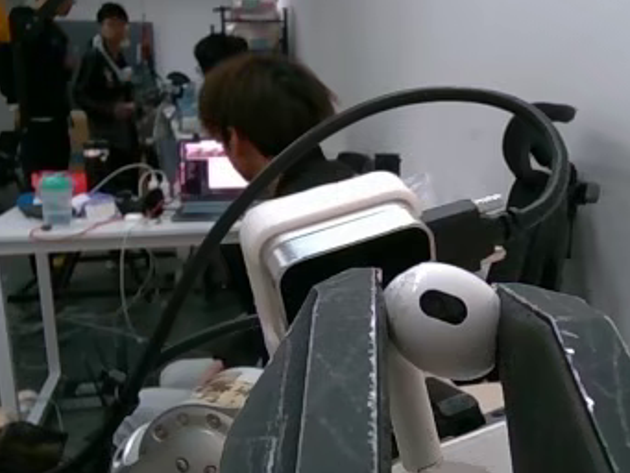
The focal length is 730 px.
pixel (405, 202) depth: 0.18 m
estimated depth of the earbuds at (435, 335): 0.10 m
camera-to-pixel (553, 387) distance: 0.07 m
